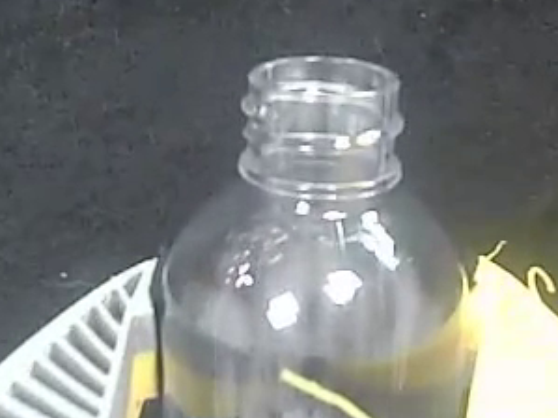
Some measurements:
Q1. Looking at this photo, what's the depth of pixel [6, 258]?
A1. 18.7 centimeters

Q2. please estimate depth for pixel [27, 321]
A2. 18.7 centimeters

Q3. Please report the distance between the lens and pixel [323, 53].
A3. 19.0 centimeters

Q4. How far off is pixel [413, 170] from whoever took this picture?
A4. 19.0 centimeters

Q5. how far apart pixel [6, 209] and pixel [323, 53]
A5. 7.8 centimeters

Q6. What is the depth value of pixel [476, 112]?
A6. 19.0 centimeters

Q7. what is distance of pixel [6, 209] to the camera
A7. 18.8 centimeters

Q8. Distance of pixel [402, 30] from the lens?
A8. 19.1 centimeters

